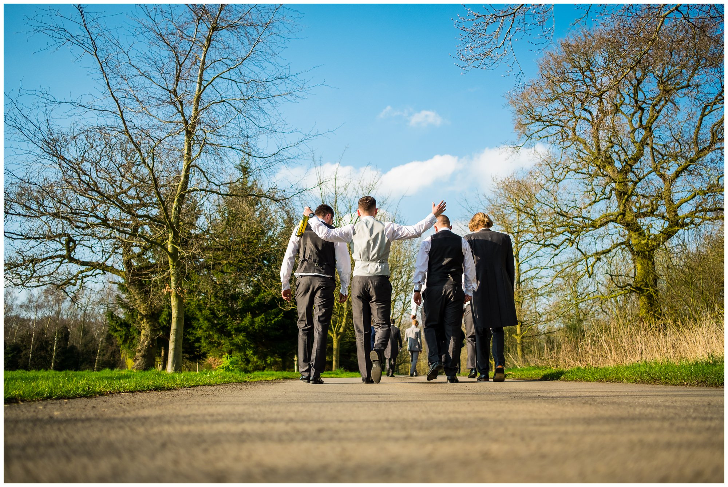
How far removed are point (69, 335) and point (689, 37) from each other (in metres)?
47.0

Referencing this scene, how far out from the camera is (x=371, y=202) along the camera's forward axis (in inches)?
285

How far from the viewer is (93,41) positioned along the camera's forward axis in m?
10.1

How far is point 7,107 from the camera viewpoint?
1003 cm

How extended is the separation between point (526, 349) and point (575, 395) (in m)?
23.8

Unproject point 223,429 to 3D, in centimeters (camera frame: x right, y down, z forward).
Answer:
(-62, 82, 226)

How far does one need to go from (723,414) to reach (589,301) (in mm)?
14324

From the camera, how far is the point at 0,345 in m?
4.25

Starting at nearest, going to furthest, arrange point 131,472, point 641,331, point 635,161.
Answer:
point 131,472 < point 641,331 < point 635,161

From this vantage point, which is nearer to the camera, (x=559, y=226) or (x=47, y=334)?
(x=559, y=226)

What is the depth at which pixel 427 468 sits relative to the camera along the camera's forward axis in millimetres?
1561

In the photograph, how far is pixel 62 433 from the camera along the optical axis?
86.4 inches

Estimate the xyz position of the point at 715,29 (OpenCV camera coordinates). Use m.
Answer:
(5.88, -3.59, 8.66)

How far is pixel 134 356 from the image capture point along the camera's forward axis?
1208 inches

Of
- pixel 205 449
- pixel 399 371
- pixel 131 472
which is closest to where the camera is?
pixel 131 472

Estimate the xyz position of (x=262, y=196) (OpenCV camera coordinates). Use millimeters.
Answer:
(-2418, -1120, 12367)

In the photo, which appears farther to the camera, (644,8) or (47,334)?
(47,334)

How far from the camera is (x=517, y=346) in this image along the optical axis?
25062 millimetres

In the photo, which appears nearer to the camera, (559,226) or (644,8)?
(644,8)

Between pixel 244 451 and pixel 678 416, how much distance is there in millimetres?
2248

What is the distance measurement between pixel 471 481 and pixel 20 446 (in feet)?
5.43

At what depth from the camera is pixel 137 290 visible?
565 inches

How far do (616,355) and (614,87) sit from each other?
16.6 feet
